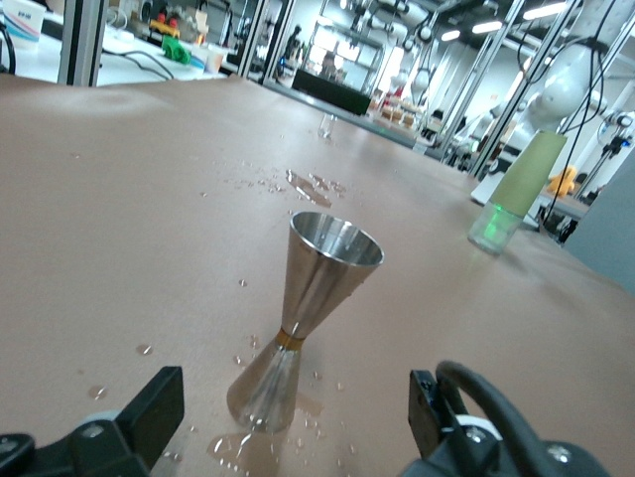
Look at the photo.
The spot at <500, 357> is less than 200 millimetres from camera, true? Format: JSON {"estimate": false}
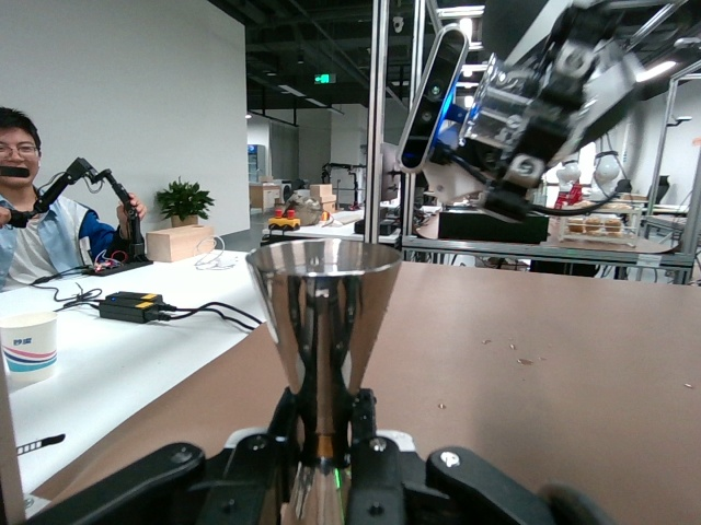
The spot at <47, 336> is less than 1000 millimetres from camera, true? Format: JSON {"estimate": true}
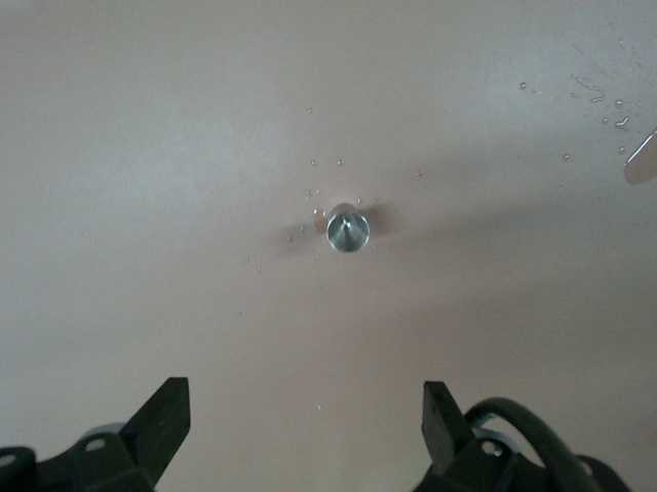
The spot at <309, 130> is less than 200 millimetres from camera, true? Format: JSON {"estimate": false}
